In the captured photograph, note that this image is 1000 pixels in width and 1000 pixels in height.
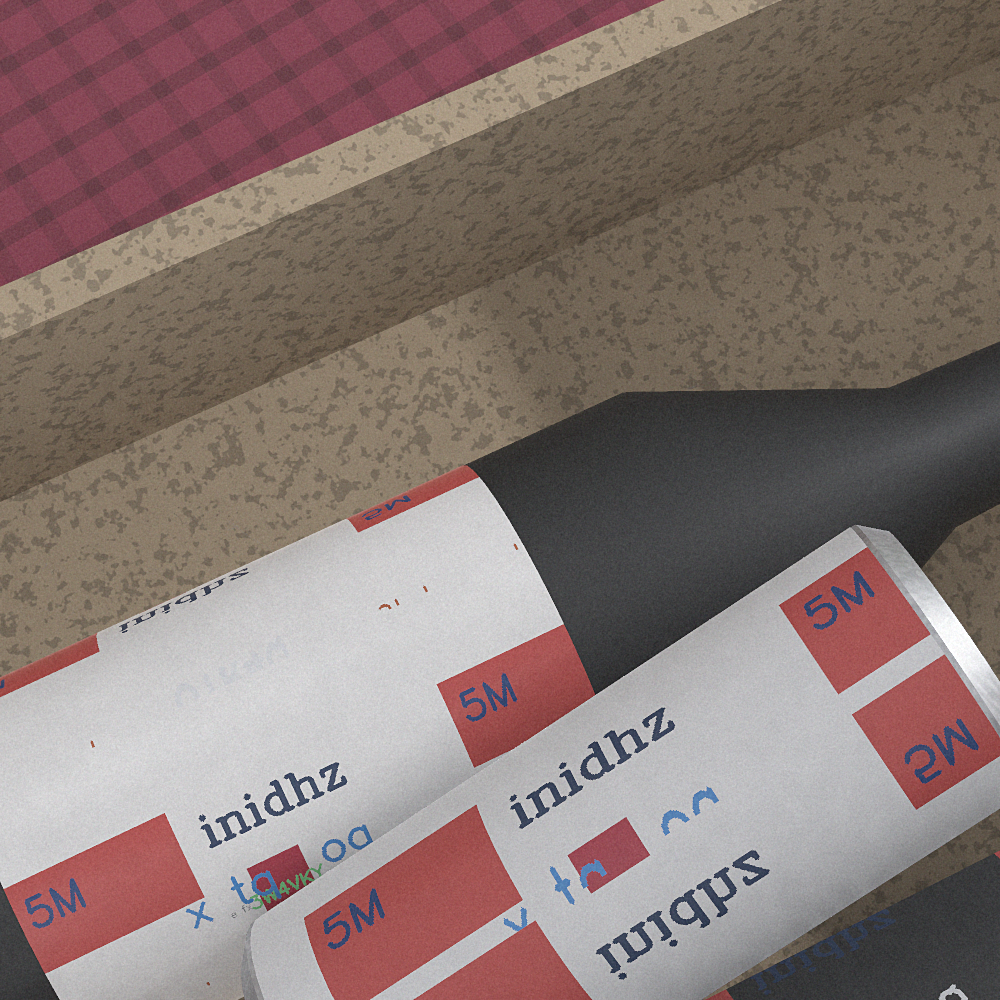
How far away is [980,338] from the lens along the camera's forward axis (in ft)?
1.565

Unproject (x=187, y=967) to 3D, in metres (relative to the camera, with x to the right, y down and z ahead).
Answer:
(-0.057, 0.085, 0.375)

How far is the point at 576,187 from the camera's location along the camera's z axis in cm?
45.9

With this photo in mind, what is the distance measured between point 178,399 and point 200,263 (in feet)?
0.190

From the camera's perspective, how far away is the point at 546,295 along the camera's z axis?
48.2cm

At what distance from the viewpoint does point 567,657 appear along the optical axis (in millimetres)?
378

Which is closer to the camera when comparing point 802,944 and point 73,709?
point 73,709

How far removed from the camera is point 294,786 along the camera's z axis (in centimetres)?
37.0

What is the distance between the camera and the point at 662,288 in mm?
482

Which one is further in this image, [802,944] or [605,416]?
[802,944]

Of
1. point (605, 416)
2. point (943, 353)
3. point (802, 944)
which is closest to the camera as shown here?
point (605, 416)

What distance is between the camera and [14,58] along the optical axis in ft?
1.668

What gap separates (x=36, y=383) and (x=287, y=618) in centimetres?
8.4

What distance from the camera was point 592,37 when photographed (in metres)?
0.422

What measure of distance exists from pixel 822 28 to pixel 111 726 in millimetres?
212

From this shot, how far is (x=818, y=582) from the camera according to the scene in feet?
1.114

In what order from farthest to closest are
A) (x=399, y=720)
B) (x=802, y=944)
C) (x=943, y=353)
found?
(x=943, y=353) → (x=802, y=944) → (x=399, y=720)

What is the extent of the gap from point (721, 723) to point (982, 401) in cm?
11.7

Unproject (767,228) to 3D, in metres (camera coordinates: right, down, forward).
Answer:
(0.063, -0.064, 0.487)

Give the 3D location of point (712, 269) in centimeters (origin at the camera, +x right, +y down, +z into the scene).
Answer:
(5.0, -5.4, 48.4)

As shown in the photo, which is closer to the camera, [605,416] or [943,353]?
[605,416]

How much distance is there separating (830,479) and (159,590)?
155 millimetres

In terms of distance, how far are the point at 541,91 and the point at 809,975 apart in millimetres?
181
